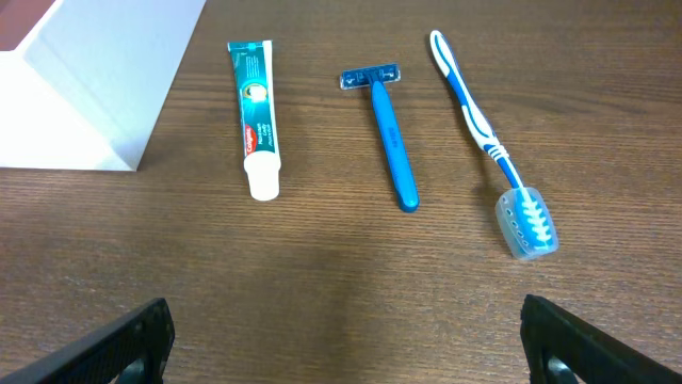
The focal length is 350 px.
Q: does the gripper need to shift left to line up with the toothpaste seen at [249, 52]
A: yes
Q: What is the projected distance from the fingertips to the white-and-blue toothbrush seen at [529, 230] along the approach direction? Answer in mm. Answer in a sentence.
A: Projected onto the approach axis, the distance from the fingertips to the white-and-blue toothbrush seen at [529, 230] comes to 76 mm.
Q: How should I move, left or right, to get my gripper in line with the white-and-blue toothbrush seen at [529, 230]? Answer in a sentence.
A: The lateral correction needed for the white-and-blue toothbrush seen at [529, 230] is to the right.
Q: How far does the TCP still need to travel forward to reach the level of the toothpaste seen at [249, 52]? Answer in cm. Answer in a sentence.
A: Along the gripper's pointing direction, the toothpaste seen at [249, 52] lies ahead of the fingertips by 21.1 cm.
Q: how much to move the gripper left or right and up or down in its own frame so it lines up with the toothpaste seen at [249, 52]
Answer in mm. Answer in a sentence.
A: The in-plane displacement from the gripper axis to the toothpaste seen at [249, 52] amounts to 69 mm left and 58 mm up.
